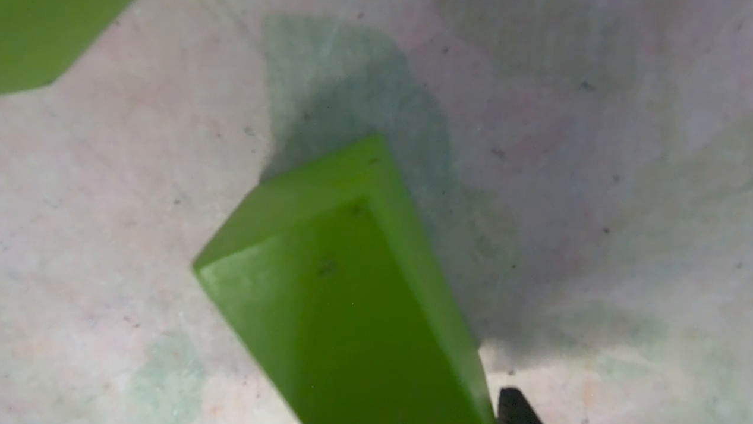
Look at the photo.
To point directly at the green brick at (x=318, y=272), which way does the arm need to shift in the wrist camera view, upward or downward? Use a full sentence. Going by the hand-eye camera, the hand must shift toward the green brick at (x=318, y=272) up.
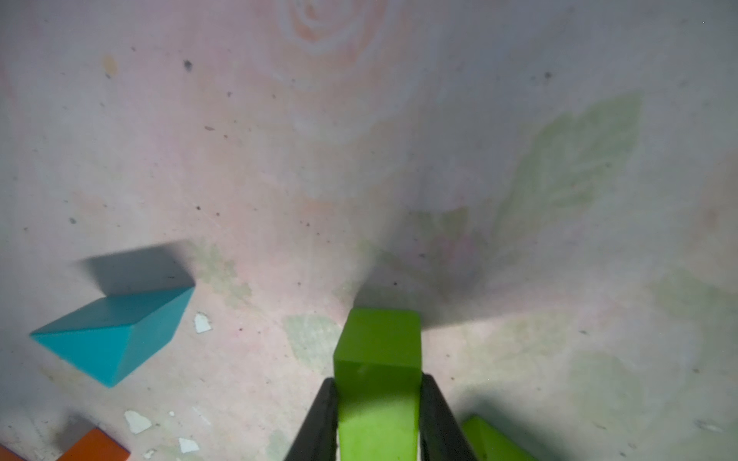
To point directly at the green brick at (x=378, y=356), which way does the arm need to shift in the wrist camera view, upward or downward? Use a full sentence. Going by the hand-eye camera, the hand must shift toward the green brick at (x=378, y=356) up.
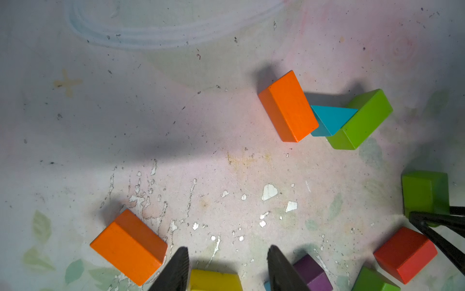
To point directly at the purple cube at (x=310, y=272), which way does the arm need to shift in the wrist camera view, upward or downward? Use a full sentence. Going by the hand-eye camera, the hand must shift toward the purple cube at (x=310, y=272) down.
